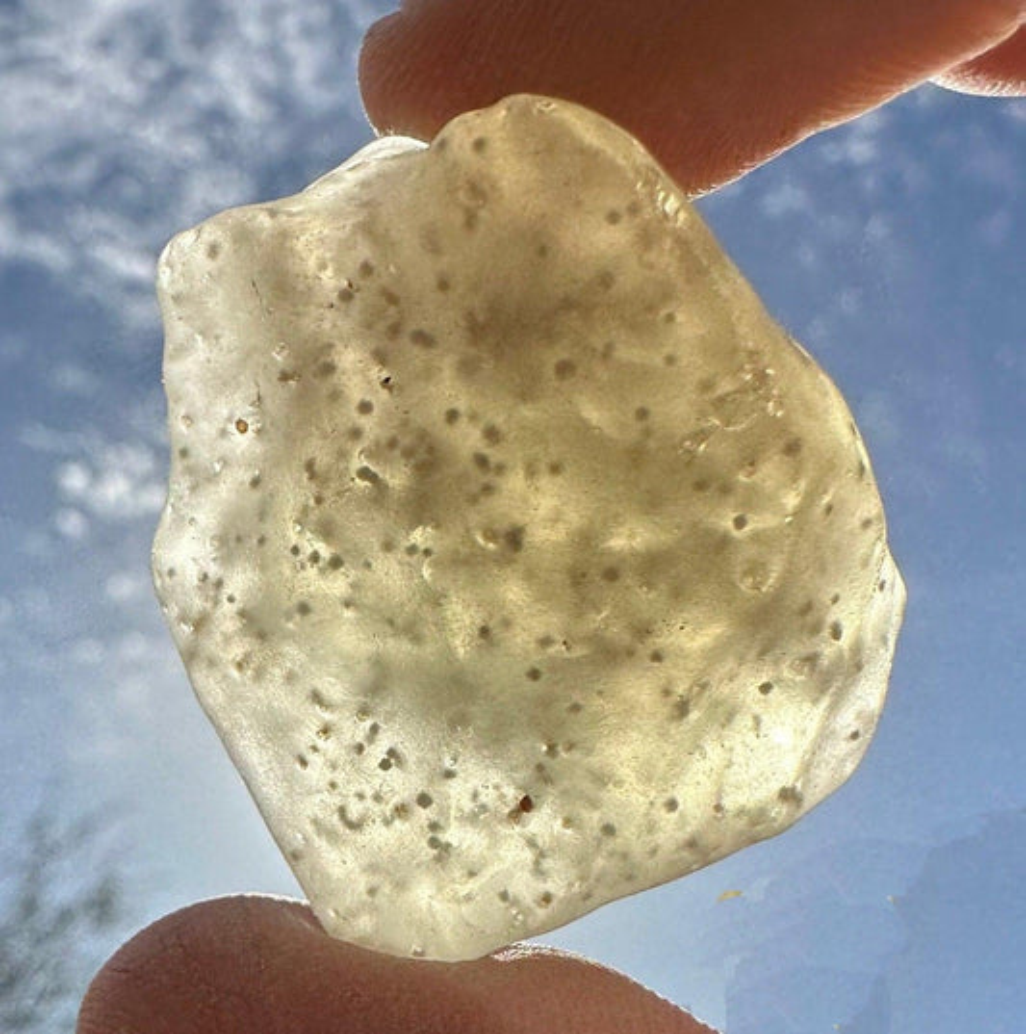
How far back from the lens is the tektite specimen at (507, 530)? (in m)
approximately 0.071 metres
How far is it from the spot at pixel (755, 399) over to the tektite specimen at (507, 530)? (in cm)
approximately 1.1 centimetres
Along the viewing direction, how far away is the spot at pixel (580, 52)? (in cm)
approximately 7.5 centimetres
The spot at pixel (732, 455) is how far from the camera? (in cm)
approximately 7.0 centimetres
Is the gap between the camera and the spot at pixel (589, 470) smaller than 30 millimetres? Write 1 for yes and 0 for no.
0
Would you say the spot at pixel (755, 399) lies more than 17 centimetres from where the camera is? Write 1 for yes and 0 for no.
0
